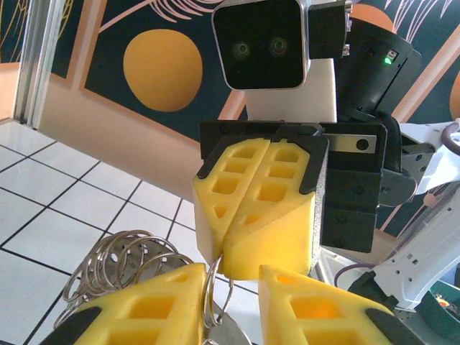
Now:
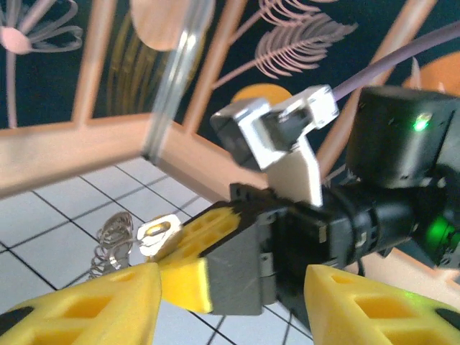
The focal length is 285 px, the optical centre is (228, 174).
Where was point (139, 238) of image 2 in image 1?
moved
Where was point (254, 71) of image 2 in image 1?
[149, 13]
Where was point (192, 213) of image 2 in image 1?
[93, 181]
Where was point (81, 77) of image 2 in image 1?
out of view
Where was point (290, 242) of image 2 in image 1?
moved
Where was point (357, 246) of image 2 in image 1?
moved
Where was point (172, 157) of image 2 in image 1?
[57, 118]
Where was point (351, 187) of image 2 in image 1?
moved
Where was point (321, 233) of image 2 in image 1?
moved
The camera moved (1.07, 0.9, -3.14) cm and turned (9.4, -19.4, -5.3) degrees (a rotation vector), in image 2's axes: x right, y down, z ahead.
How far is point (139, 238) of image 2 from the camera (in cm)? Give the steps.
Same point in image 1: it moved, so can't triangulate
Estimated depth ≈ 15.6 cm
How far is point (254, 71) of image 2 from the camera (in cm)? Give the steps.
Same point in image 1: (149, 13)
Lens distortion: small
Without the rotation = (149, 13) rotated by (-9.4, 19.4, 5.3) degrees = (261, 72)
Parallax in x = 261 - 254 = 7 px, too small to triangulate
Estimated depth ≈ 67.5 cm
